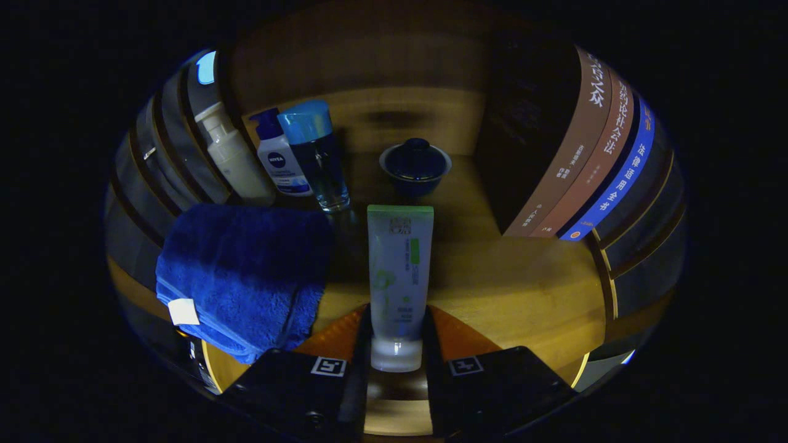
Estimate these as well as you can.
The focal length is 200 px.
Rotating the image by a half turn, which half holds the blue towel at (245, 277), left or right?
right
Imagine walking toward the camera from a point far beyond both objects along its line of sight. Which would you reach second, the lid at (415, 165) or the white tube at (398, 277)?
the white tube
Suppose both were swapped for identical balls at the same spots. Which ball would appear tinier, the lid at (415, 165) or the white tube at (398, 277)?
the lid
